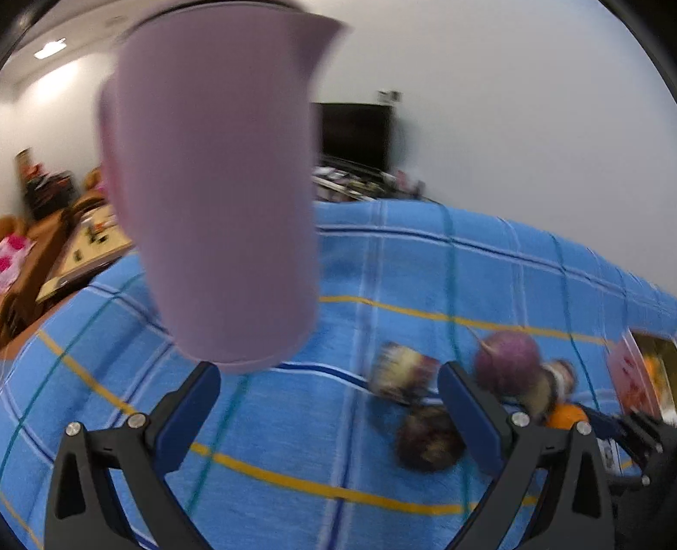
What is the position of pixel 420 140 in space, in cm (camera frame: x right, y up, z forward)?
(50.4, 81.9, 140.5)

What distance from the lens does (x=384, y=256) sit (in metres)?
0.252

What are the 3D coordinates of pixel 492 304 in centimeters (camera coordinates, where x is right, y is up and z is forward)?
(14.7, -2.7, 22.1)

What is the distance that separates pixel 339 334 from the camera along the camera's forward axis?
203 mm

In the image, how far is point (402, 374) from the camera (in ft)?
0.457

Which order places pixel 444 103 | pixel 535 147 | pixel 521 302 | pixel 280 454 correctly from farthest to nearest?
1. pixel 444 103
2. pixel 535 147
3. pixel 521 302
4. pixel 280 454

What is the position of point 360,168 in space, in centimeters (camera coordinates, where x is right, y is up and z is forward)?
(15.3, 70.9, 166.1)

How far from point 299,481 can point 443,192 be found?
1.589 m

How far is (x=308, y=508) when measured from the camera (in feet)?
0.304

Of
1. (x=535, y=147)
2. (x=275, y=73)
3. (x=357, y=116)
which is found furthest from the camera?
(x=357, y=116)

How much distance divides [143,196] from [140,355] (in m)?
0.132

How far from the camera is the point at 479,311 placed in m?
0.219

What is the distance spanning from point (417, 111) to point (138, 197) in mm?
1662

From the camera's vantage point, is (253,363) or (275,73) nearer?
(275,73)

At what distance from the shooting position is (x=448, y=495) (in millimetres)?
100

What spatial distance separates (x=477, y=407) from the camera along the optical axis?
0.074 metres

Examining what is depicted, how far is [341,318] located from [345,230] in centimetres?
9.7

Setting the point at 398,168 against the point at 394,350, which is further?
the point at 398,168

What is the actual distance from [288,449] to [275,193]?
13.9 centimetres

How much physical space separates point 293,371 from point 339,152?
1.876 metres

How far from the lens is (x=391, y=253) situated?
25.1 centimetres

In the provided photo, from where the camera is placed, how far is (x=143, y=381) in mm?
144

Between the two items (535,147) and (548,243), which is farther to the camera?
(535,147)
